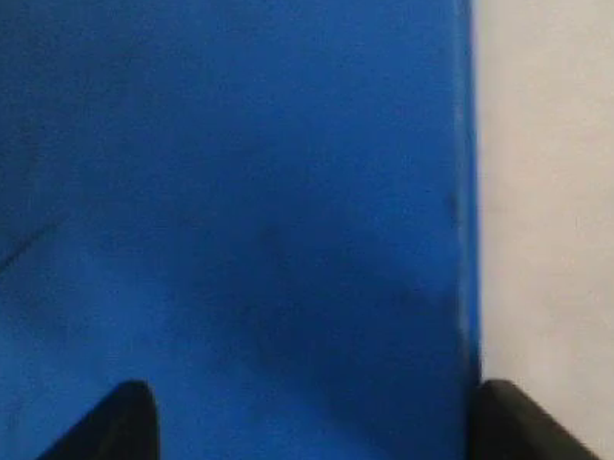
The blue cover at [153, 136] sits 14 cm from the camera.
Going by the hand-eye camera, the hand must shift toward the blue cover up.
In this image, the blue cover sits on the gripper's left.
